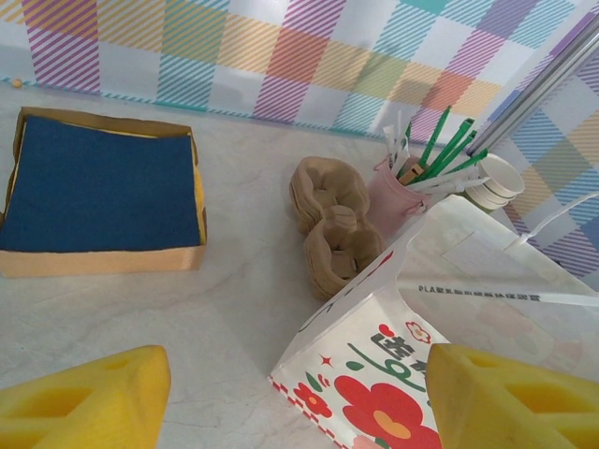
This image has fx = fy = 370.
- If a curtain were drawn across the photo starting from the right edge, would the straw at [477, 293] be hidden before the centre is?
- Yes.
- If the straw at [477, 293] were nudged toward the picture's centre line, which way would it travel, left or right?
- Left.
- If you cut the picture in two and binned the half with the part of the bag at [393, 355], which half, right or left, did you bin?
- Right.
